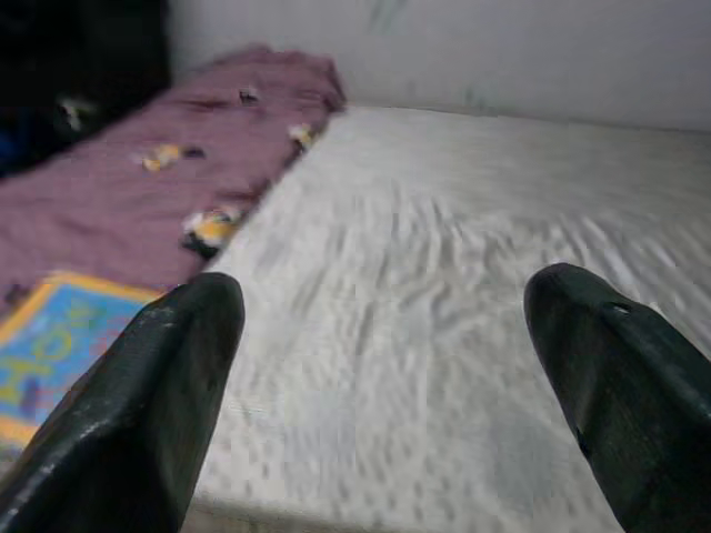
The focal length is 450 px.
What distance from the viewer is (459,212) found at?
29.22 inches

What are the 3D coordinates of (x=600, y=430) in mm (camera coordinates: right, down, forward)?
(40, 27, 75)

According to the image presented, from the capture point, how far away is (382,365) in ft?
1.411

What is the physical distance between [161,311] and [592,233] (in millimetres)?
746

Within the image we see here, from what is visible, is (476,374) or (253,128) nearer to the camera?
(476,374)

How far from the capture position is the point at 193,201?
0.677 meters

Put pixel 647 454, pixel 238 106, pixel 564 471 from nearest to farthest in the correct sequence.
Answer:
pixel 647 454 < pixel 564 471 < pixel 238 106

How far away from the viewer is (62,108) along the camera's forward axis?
1.174 meters

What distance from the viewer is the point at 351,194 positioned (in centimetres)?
78.1

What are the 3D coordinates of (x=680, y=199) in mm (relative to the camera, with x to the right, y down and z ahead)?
(613, -125, 861)

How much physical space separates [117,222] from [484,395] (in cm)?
51.2

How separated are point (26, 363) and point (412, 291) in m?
0.382

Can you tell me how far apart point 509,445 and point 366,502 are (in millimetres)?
124

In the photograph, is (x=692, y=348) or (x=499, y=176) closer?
(x=692, y=348)

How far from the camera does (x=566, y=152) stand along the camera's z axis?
1.079 metres

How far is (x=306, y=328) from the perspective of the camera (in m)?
0.471

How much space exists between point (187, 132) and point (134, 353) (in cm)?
99.7

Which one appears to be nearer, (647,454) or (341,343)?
(647,454)

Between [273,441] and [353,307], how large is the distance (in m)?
0.191

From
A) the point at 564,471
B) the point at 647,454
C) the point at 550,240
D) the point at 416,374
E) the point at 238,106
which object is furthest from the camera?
the point at 238,106

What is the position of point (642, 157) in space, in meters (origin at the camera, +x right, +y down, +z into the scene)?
(0.685, -0.261, 1.090)

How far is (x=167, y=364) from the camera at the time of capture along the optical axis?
0.210 feet

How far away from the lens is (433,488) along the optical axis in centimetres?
32.5
